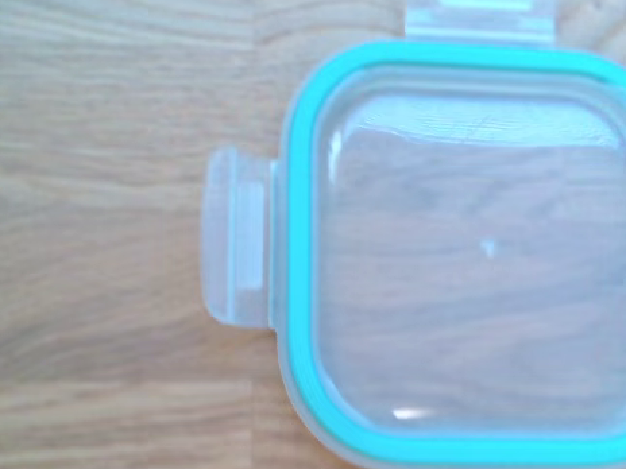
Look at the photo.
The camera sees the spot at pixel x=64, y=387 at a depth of 232 millimeters.
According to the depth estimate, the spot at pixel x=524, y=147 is 262 millimeters from the camera.
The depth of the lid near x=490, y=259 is 252 millimeters.
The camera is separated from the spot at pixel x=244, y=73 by 258 millimeters.
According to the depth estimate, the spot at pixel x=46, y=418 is 230 millimeters from the camera.
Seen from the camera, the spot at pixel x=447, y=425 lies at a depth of 240 millimeters.
